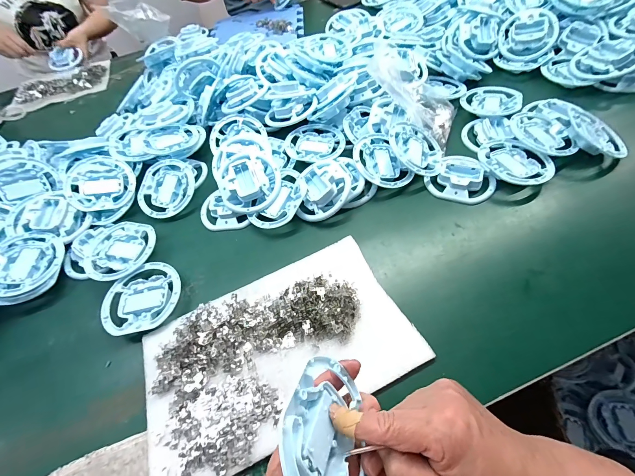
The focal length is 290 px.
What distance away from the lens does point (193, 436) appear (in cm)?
29.9

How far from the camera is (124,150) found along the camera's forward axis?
56.6 cm

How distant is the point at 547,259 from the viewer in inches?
14.65

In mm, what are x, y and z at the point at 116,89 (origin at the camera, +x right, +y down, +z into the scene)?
(-598, -441, 867)

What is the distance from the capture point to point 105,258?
1.484 feet

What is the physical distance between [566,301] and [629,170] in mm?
302

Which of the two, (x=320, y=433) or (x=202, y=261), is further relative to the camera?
(x=202, y=261)

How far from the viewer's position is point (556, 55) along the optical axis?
0.614 metres

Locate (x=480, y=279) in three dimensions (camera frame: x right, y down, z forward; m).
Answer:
(0.211, 0.054, 0.377)

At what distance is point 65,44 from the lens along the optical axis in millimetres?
991

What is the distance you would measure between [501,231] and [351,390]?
0.311 m

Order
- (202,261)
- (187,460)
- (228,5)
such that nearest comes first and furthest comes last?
1. (187,460)
2. (202,261)
3. (228,5)

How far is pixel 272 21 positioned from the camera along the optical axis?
93.1cm

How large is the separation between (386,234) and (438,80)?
415 mm

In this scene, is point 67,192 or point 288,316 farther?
point 67,192

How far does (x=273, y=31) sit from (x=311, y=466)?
104.6 cm

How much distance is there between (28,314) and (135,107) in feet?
1.661

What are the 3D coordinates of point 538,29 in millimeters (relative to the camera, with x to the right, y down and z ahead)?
(451, -426, 597)

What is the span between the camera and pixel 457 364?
0.327 metres

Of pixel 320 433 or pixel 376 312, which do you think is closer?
pixel 320 433

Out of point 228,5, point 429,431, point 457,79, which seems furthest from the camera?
point 228,5

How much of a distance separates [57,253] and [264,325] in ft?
1.209

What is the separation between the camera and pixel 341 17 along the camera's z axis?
826 mm
